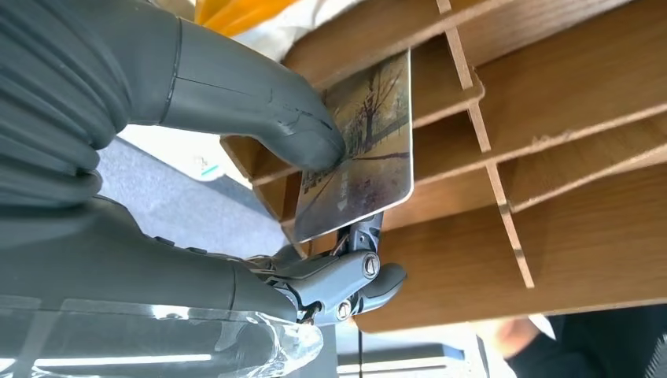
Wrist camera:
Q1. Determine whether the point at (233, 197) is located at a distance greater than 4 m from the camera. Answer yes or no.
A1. No

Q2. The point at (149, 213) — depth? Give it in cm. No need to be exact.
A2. Roughly 181 cm

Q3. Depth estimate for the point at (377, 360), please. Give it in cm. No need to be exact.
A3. Roughly 500 cm

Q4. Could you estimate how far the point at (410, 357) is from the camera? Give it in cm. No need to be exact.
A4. Roughly 481 cm

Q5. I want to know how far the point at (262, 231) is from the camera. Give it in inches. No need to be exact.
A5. Roughly 79 in

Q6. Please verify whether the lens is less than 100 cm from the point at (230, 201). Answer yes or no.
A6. No

